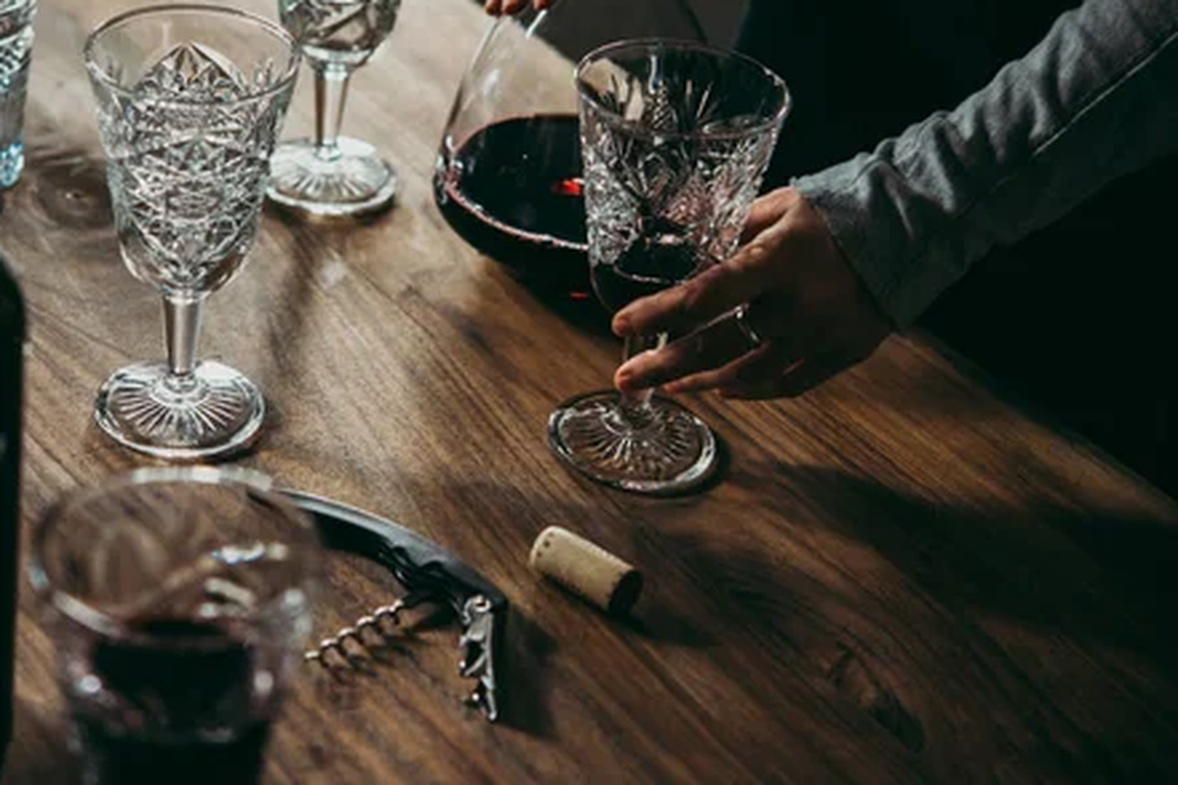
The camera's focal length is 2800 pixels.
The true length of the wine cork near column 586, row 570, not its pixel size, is 4.3 cm.
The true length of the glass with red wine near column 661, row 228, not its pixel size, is 17.8 cm.
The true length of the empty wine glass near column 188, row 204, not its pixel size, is 17.6 cm.
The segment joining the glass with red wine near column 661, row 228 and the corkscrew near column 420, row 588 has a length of 17.9 cm.
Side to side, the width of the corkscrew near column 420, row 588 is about 6.0 cm.
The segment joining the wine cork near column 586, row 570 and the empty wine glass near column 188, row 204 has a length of 20.5 cm.
